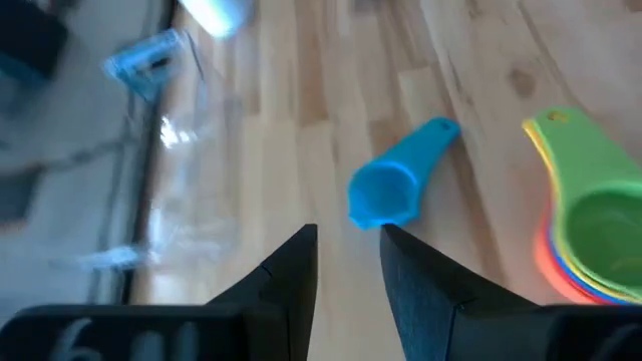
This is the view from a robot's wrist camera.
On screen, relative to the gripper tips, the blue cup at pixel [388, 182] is higher.
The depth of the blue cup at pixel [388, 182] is 28.9 cm.
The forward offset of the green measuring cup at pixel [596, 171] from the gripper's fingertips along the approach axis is 9.5 cm.
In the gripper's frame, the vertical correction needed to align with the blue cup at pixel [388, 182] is 4.2 cm down.
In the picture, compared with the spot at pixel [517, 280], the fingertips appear higher.
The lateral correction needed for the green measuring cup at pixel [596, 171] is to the right.
